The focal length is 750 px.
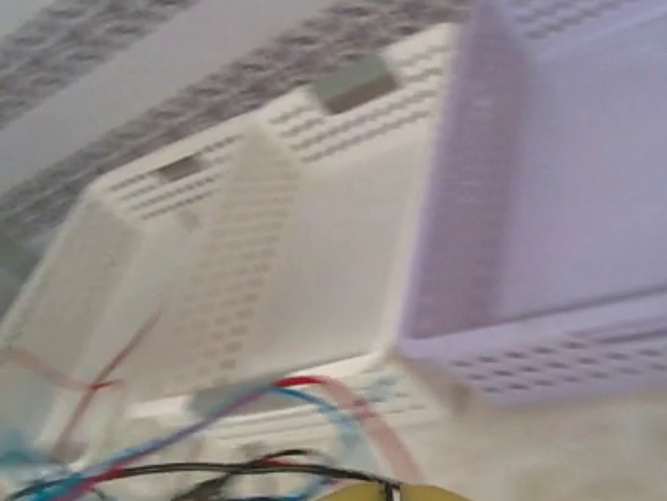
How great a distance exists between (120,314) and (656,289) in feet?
1.759

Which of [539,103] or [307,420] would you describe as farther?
[539,103]

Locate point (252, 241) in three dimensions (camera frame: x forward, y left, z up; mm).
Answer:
(611, 64, 7)

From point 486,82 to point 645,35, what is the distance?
12.5 cm

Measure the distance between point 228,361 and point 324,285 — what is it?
0.091 metres

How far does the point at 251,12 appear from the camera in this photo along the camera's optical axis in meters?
0.665

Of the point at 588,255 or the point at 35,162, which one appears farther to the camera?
the point at 35,162

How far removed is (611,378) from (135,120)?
58.7 cm

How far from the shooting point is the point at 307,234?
0.633m

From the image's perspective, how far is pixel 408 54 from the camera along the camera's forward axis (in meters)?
0.562

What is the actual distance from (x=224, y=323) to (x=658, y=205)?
0.316 metres

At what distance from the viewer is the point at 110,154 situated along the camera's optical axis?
0.836 meters

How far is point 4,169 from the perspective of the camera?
2.913 ft

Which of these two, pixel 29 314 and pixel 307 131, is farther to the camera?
pixel 29 314

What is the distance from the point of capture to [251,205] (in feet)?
2.037

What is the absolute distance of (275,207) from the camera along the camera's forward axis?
2.105 feet

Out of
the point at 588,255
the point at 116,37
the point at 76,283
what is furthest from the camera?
the point at 76,283

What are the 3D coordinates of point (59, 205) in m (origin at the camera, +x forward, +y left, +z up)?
(0.917, 0.326, 0.054)

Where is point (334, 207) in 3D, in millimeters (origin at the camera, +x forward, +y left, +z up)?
(632, -2, 36)

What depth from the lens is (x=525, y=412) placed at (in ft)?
1.288

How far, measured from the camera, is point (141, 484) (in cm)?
53.4

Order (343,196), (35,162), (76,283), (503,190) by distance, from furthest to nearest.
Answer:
(35,162)
(76,283)
(343,196)
(503,190)

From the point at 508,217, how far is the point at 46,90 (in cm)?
52.4
